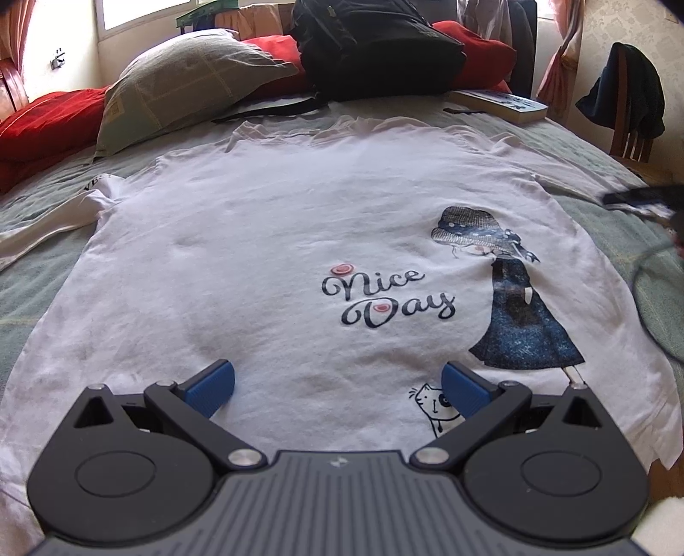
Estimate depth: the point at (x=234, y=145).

It's about 38.5 cm away.

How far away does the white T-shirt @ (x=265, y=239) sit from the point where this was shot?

Roughly 22.2 cm from the viewpoint.

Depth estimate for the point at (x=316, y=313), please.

17.3 cm from the camera.

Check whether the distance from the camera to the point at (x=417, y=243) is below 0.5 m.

Yes

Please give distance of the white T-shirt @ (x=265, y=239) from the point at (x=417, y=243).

approx 10.7 cm

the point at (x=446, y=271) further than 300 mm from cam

No

